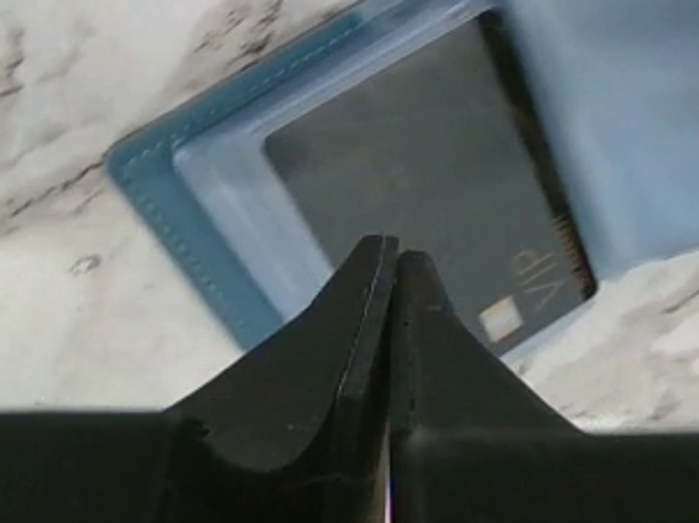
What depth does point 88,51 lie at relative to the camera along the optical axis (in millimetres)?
167

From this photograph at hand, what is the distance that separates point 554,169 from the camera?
197 mm

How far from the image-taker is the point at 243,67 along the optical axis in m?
0.179

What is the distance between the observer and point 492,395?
0.280ft

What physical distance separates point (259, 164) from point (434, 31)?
0.142ft

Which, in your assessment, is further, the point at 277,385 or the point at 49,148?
the point at 49,148

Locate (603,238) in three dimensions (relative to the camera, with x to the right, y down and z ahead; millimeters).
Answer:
(61, -6, 212)

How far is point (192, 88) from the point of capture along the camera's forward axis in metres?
0.178

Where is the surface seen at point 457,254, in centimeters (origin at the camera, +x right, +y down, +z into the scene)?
(2.4, -0.2, 20.0)

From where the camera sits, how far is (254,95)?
0.580 ft

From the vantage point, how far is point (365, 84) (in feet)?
0.568

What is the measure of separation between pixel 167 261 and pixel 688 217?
4.88 inches

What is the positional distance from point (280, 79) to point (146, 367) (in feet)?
0.247

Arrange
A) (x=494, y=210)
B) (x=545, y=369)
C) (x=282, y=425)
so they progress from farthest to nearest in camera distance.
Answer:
(x=545, y=369)
(x=494, y=210)
(x=282, y=425)

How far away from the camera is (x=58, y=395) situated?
207 mm

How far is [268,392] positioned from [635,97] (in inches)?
5.34

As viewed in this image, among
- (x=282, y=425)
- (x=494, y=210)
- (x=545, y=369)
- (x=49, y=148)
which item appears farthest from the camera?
(x=545, y=369)

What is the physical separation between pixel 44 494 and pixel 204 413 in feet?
0.157

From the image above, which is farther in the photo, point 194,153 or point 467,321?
point 467,321

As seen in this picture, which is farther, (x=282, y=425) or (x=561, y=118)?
(x=561, y=118)

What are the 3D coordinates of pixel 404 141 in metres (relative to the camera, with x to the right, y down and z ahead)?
(0.011, -0.024, 0.182)

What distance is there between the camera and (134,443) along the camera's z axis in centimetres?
3.5

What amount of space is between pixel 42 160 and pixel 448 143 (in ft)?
0.261
